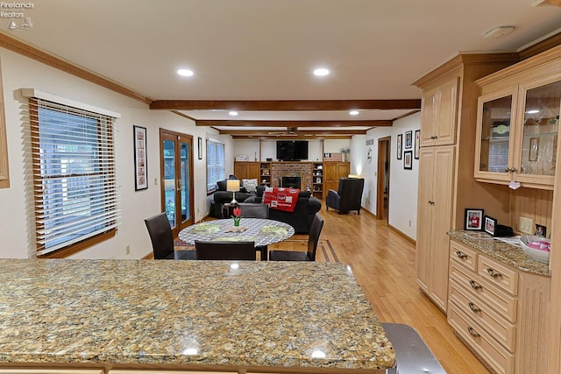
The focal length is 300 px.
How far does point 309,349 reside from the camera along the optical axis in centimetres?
87

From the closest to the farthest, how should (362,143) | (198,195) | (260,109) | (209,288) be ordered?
(209,288) < (260,109) < (198,195) < (362,143)

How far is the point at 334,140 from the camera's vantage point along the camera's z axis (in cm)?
1089

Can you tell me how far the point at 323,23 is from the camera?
195cm

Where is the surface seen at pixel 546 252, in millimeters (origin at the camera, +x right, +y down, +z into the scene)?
(1600, 395, 1806)

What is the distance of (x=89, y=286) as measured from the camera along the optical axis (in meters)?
1.29

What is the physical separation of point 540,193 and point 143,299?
2.77 metres

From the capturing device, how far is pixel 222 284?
4.33 feet

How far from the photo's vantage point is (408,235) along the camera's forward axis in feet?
18.1

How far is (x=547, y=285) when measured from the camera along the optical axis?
1709mm

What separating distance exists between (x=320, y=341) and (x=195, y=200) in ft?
19.9

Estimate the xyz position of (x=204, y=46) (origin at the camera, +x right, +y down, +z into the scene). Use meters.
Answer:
(-0.60, -1.11, 2.38)

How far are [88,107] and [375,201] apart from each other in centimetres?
647

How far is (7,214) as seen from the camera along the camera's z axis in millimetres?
2234

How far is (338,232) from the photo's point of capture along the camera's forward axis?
6168 mm

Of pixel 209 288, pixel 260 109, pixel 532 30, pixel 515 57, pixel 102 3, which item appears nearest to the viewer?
pixel 209 288

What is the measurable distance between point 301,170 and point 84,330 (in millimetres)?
10121

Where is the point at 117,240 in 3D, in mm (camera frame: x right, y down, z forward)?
(-2010, 661, 3711)

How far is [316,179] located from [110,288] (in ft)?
32.7

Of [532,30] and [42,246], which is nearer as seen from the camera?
[532,30]

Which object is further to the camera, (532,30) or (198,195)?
(198,195)

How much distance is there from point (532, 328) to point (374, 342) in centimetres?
151
